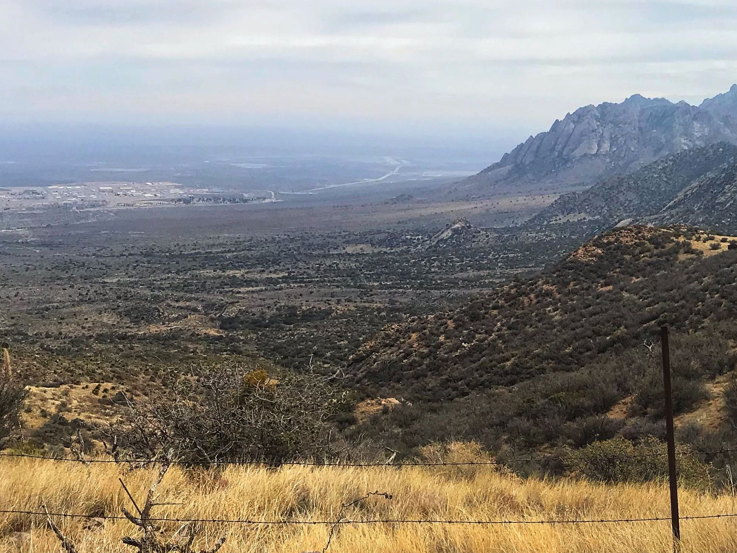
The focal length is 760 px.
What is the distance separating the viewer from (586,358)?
28641mm

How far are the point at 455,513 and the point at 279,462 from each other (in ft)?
16.9

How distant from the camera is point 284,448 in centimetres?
1248

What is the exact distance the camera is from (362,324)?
69030 millimetres

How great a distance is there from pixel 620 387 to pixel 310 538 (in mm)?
15528

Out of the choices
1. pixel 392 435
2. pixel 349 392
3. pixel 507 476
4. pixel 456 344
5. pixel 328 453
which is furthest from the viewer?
pixel 456 344

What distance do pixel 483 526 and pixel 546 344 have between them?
91.9 feet

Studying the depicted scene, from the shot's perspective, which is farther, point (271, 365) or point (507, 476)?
point (271, 365)

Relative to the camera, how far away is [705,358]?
20126 millimetres

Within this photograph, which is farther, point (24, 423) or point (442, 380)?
point (442, 380)

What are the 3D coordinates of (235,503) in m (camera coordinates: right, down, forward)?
(-1.30, 2.28, 7.68)

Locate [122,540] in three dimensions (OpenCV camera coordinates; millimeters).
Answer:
(-1632, 1798, 5322)

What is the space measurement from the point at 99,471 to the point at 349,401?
817 inches

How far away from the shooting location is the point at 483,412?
22924mm

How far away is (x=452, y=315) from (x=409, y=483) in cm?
3899

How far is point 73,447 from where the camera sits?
1711cm

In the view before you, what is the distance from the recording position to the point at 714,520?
238 inches

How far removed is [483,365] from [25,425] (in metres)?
17.6

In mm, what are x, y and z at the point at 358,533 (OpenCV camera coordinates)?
(-89, 2195, 6364)

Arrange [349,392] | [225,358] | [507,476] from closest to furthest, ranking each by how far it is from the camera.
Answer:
[507,476] < [349,392] < [225,358]

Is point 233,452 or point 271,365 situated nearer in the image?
point 233,452

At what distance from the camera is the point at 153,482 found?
640cm

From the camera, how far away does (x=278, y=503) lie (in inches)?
312
